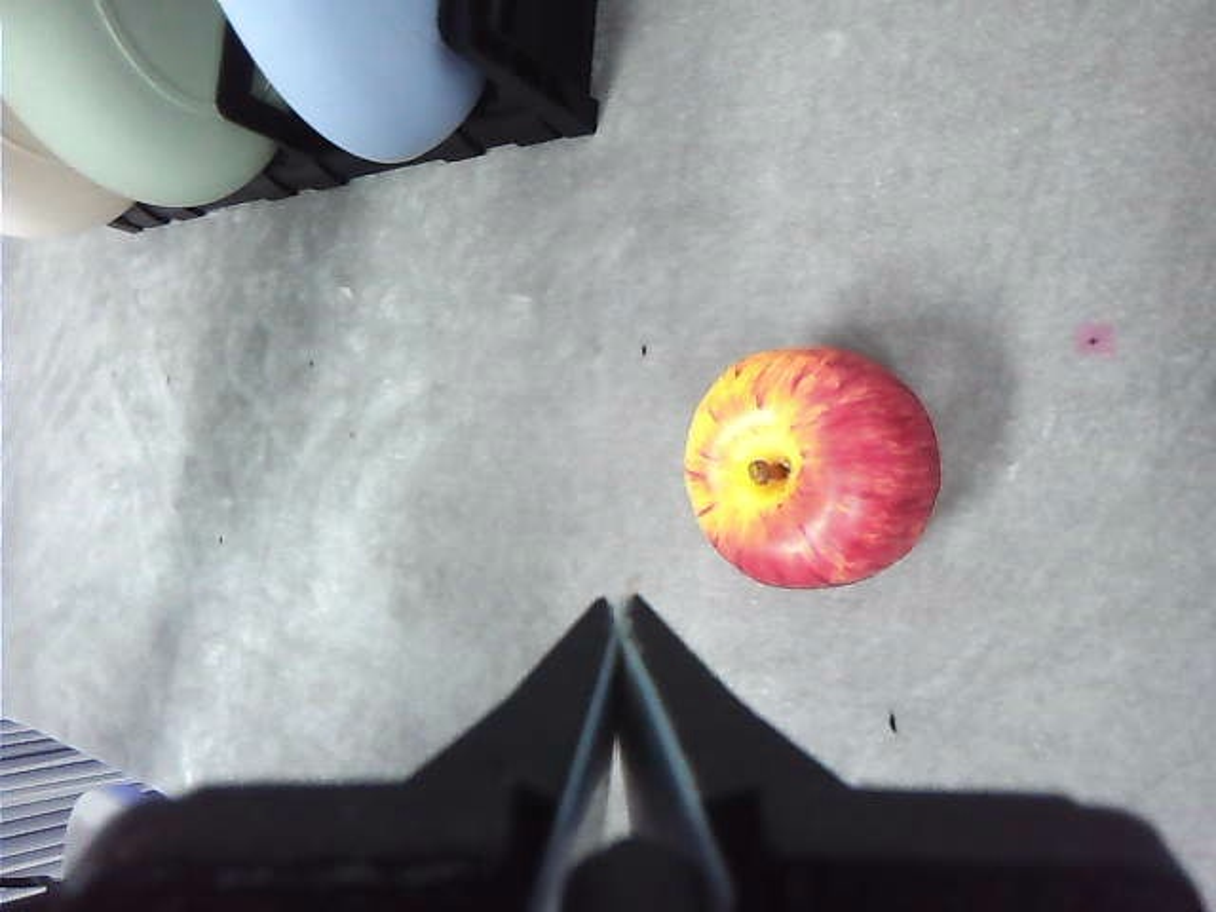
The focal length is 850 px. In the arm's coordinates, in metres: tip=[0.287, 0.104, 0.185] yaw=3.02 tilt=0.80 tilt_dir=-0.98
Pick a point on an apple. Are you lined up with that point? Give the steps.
Apple: at (812, 464)
Spot straight below the gripper: (920, 630)
Error right in the picture ≈ -0.008 m
Error up in the picture ≈ 0.044 m
Picture right, in the arm's axes = (cos(yaw), sin(yaw)) = (cos(3.02), sin(3.02)) = (-0.993, 0.121)
Picture up, in the arm's axes = (-sin(yaw), cos(yaw)) = (-0.121, -0.993)
Move = error right * picture right + error up * picture up = -0.008 * (-0.993, 0.121) + 0.044 * (-0.121, -0.993) = (0.003, -0.045) m
Target = tip + move = (0.287, 0.104) + (0.003, -0.045) = (0.290, 0.059) m
Distance to move = sqrt(0.003^2 + (-0.045)^2) = 0.045 m
Lined up (within 0.02 m)? 0.045 >= 0.02, so no
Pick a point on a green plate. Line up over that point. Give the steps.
Green plate: at (107, 76)
Spot straight below the gripper: (920, 630)
Error right in the picture ≈ -0.274 m
Error up in the picture ≈ 0.217 m
Picture right, in the arm's axes = (cos(yaw), sin(yaw)) = (cos(3.02), sin(3.02)) = (-0.993, 0.121)
Picture up, in the arm's axes = (-sin(yaw), cos(yaw)) = (-0.121, -0.993)
Move = error right * picture right + error up * picture up = -0.274 * (-0.993, 0.121) + 0.217 * (-0.121, -0.993) = (0.246, -0.249) m
Target = tip + move = (0.287, 0.104) + (0.246, -0.249) = (0.533, -0.145) m
Distance to move = sqrt(0.246^2 + (-0.249)^2) = 0.350 m
Already lined up (within 0.02 m)? 0.350 >= 0.02, so no
